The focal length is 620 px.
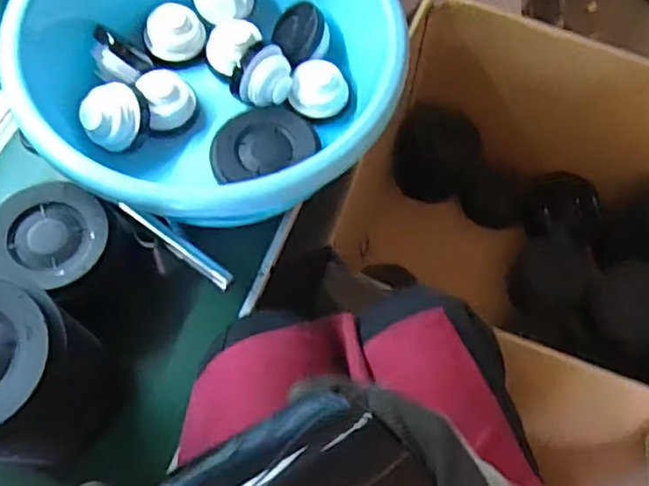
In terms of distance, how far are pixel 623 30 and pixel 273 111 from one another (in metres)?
1.205

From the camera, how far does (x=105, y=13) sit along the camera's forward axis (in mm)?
645

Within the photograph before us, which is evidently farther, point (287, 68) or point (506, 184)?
point (506, 184)

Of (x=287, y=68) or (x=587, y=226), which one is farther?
(x=587, y=226)

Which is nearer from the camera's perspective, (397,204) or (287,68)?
(287,68)

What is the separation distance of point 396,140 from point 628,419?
1.830 ft

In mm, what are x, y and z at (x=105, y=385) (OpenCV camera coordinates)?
(-204, 133, 581)

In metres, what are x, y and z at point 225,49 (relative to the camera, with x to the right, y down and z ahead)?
(-0.110, -0.215, 0.689)

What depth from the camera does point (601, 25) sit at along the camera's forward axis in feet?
4.904

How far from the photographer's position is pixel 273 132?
673mm

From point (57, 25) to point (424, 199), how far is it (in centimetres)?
66.6

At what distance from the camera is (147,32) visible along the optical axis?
0.684 metres

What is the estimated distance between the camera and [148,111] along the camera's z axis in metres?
0.639

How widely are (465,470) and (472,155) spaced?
81.1cm

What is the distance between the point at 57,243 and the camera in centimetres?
56.9

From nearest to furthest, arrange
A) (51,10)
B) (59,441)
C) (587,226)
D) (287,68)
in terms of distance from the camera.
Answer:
1. (59,441)
2. (51,10)
3. (287,68)
4. (587,226)

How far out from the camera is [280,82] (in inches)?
26.11

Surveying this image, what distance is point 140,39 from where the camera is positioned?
2.251 feet

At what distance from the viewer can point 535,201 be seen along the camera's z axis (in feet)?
3.448

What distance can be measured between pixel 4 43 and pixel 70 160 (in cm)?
12.0

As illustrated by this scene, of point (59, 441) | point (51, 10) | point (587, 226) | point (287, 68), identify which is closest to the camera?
point (59, 441)

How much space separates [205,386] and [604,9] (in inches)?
55.32

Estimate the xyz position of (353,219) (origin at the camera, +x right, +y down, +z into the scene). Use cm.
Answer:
(5.0, -4.0, 106.4)
